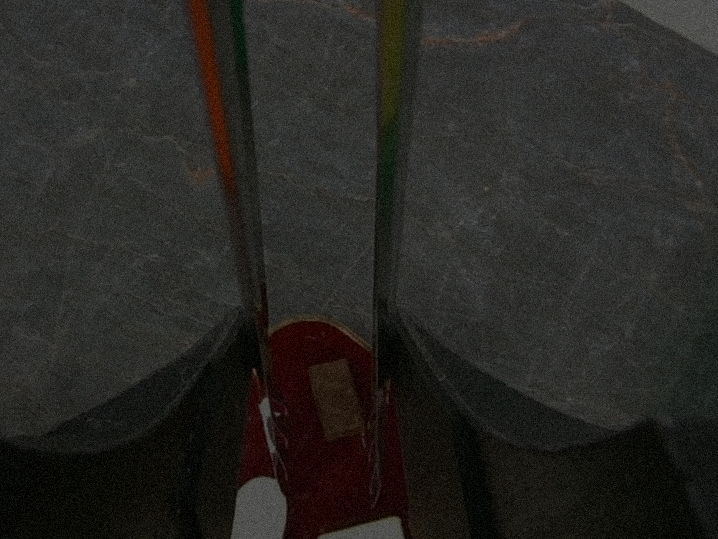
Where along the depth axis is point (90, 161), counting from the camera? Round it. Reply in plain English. I'd estimate 0.31 metres.
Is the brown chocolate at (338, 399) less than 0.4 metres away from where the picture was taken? yes
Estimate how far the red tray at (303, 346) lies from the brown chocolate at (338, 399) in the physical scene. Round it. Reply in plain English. About 0.03 metres apart.
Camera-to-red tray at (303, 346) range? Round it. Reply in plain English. 0.27 metres.
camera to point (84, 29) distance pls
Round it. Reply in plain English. About 0.34 metres.
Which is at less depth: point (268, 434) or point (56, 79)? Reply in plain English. Should be point (268, 434).
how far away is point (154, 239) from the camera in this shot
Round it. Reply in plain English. Point (154, 239) sits about 0.29 metres away.
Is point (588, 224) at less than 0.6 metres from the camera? yes
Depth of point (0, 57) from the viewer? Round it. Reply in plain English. That's 0.33 metres.
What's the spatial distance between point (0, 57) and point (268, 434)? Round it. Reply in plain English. That's roughly 0.29 metres.
